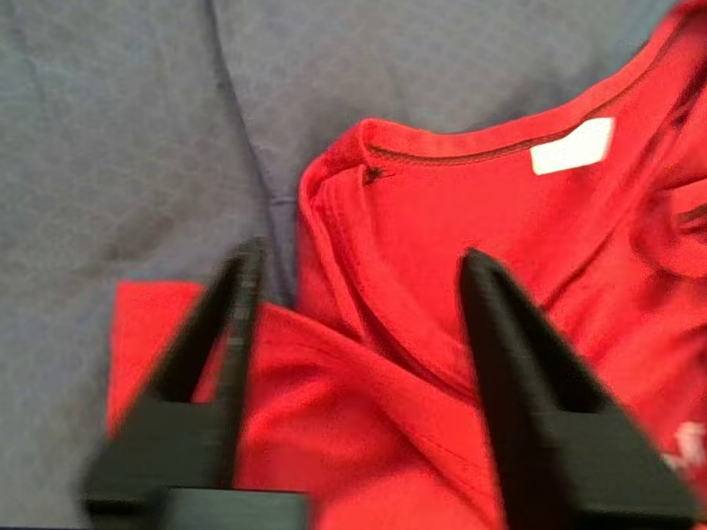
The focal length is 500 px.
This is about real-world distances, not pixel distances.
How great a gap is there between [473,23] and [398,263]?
3.90 inches

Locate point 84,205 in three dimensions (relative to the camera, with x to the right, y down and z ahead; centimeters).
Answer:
(-8.0, -1.8, 14.3)

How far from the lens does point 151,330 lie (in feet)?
0.46

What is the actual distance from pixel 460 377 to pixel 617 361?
79mm

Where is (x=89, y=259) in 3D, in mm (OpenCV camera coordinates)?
(-79, -2, 143)

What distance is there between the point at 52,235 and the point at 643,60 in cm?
23.0

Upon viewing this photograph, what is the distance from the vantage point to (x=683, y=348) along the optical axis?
0.719ft

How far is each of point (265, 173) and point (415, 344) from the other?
7.3cm

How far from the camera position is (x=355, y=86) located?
17.5 centimetres

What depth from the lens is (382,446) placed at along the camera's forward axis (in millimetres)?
158

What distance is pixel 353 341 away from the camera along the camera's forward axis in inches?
5.93

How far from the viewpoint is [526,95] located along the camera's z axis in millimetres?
202

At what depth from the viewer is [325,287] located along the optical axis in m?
0.15

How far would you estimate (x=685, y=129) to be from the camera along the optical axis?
211 mm

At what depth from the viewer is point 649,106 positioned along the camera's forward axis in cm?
20.9

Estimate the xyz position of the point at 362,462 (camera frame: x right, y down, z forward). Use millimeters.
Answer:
(2, 62, 156)

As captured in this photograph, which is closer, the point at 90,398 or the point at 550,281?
the point at 90,398

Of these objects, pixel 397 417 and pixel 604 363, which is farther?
pixel 604 363

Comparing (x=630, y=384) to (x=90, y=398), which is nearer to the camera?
(x=90, y=398)

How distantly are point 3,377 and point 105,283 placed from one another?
1.45 inches
